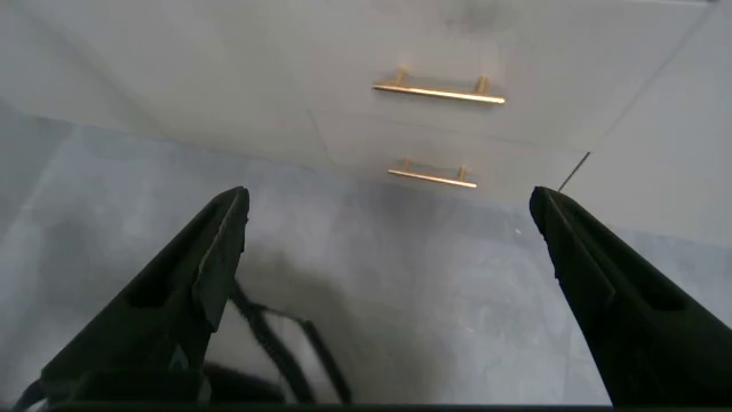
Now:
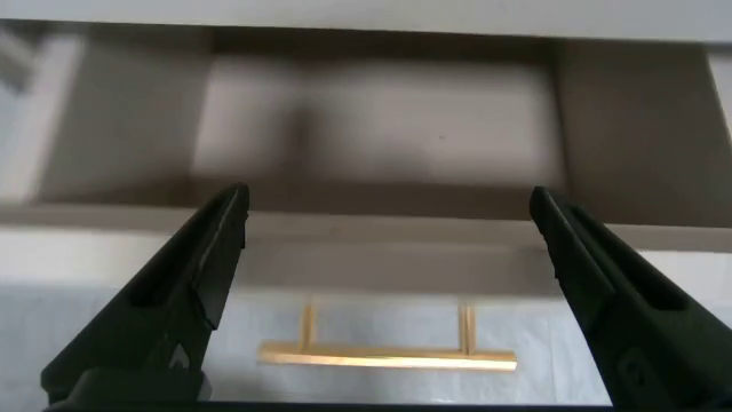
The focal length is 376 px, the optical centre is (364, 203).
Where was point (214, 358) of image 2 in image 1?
[299, 259]
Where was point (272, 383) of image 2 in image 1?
[337, 285]
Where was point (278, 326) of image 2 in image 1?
[349, 248]
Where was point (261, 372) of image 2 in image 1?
[331, 276]
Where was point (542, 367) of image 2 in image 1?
[560, 323]
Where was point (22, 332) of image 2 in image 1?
[178, 216]
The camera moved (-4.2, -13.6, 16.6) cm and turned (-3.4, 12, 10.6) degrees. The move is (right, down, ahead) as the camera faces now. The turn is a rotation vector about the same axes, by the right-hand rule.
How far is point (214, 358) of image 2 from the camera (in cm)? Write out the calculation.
In image 1: (299, 259)
Lens distortion: small
Without the rotation = (299, 259) rotated by (3.4, -12, -10.6) degrees = (225, 258)
Shift in y = 258 - 358 = -100 px
Pixels from centre = 258 - 203 = 55 px
Depth = (focal length * move down - pixels from centre * move ahead) / shift = (376 * (-13.6) - 55 * 16.6) / (-100) = (-5113.6 - 913) / (-100) = -6026.6 / (-100) = 60.3 cm
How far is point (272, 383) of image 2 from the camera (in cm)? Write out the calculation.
In image 1: (337, 285)
Lens distortion: small
Without the rotation = (337, 285) rotated by (3.4, -12, -10.6) degrees = (271, 275)
Shift in y = 275 - 383 = -108 px
Pixels from centre = 275 - 203 = 72 px
Depth = (focal length * move down - pixels from centre * move ahead) / shift = (376 * (-13.6) - 72 * 16.6) / (-108) = (-5113.6 - 1195.2) / (-108) = -6308.8 / (-108) = 58.4 cm
